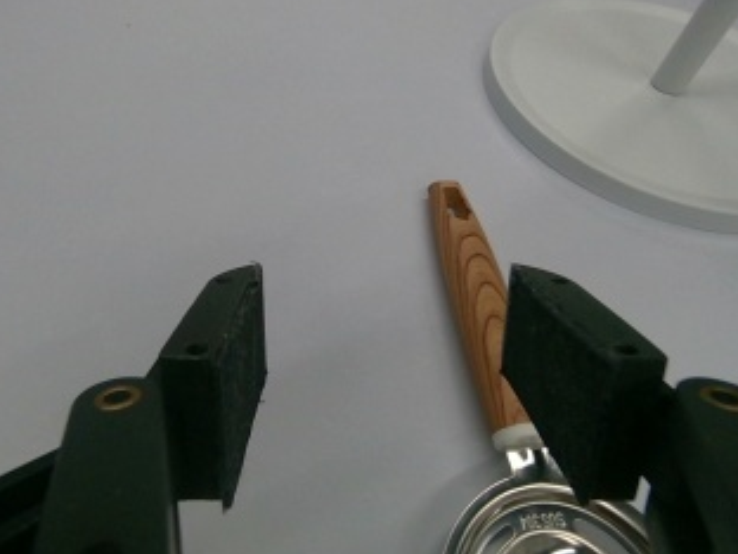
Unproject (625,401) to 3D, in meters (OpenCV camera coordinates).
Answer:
(0.035, 0.017, 0.073)

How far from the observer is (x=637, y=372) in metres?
0.072

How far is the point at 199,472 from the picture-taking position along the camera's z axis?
7.3cm

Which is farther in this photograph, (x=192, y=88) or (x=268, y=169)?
(x=192, y=88)

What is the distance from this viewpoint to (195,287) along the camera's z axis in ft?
0.648

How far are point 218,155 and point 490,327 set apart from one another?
151 millimetres

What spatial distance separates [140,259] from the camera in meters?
0.202

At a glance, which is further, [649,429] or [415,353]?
[415,353]

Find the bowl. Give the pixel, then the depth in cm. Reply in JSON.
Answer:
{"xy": [540, 529], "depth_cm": 15.5}

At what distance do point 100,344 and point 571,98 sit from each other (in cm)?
26.7

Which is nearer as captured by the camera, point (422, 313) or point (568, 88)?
point (422, 313)

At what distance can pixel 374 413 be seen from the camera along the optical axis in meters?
0.177

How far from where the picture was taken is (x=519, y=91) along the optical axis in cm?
28.9

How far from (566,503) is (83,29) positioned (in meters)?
0.346

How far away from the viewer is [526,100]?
28.4cm

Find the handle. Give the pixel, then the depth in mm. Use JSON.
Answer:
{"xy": [474, 304], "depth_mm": 193}

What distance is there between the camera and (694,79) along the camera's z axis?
0.319m

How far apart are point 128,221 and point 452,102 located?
0.185 m

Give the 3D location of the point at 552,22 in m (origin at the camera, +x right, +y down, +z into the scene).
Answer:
(0.119, -0.165, 0.341)
